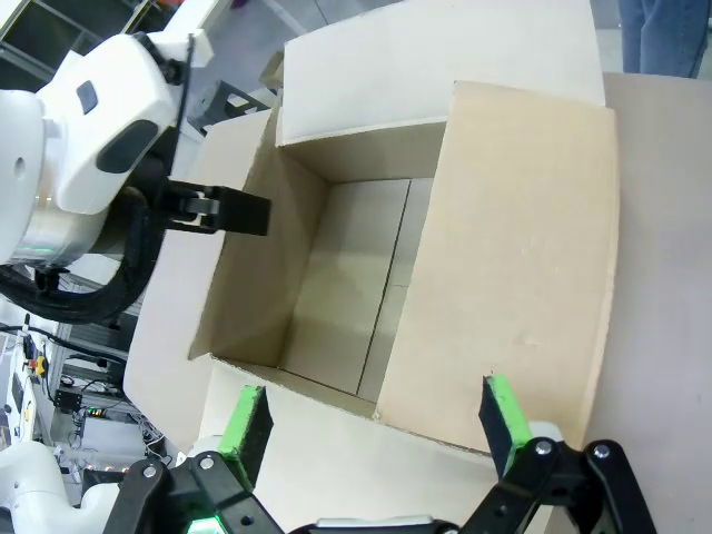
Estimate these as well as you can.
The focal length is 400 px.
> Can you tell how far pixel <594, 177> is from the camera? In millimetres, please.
Approx. 223 mm
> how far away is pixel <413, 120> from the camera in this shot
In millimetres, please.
Approx. 339 mm
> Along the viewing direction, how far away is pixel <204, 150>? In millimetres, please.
Approx. 774 mm
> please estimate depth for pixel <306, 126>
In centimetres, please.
Approx. 42.0 cm
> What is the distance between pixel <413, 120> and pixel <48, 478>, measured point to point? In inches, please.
Approx. 27.9 in
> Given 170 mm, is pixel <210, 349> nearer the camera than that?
Nope
